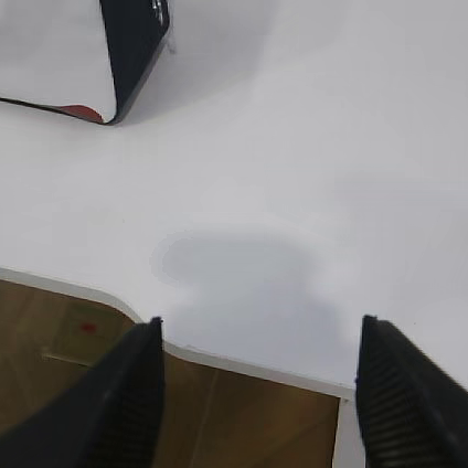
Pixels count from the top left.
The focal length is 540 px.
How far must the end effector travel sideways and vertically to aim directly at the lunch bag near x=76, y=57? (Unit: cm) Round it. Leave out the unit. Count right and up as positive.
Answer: (-12, +3)
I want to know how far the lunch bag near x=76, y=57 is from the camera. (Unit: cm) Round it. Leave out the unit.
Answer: 38
